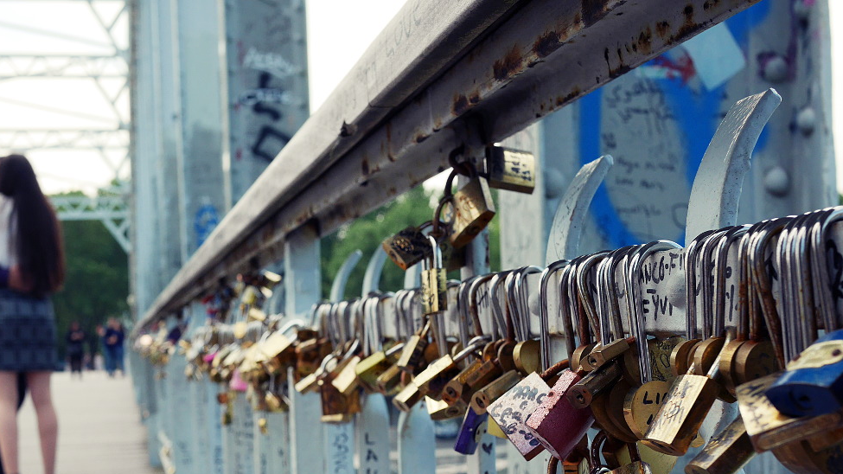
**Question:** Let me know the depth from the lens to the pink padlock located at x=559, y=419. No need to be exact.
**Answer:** 77 cm.

